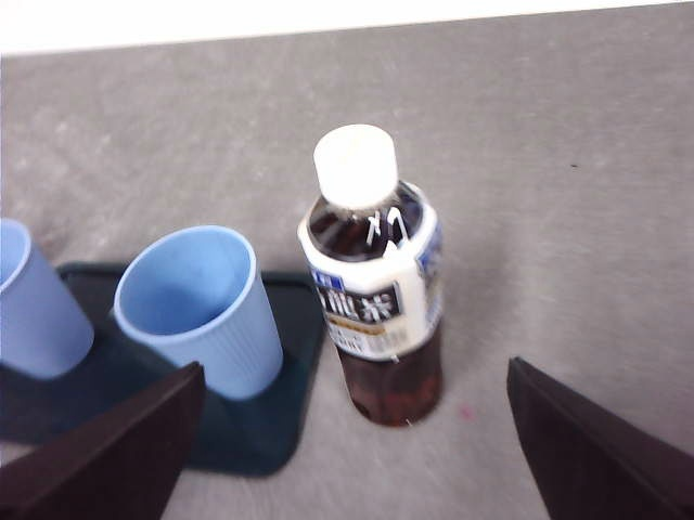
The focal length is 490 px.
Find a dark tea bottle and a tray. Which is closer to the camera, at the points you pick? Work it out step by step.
Dark tea bottle: pixel (370, 235), depth: about 19.2 cm
Tray: pixel (246, 438), depth: about 32.4 cm
Depths: 19.2 < 32.4
Closer: dark tea bottle
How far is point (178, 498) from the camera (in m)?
0.309
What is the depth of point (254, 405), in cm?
33.6
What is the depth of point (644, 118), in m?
0.468
